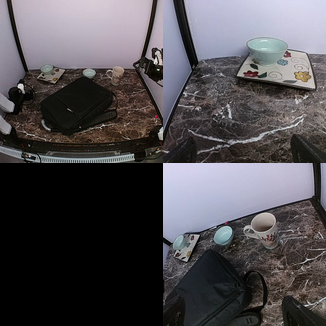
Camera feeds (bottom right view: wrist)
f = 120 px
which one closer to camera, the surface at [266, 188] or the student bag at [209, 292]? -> the student bag at [209, 292]
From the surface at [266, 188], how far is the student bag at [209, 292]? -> About 53.5cm apart.
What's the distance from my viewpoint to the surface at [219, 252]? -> 60.8cm or so.
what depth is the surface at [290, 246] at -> Around 46.9cm.
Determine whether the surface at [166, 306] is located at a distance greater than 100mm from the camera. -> no
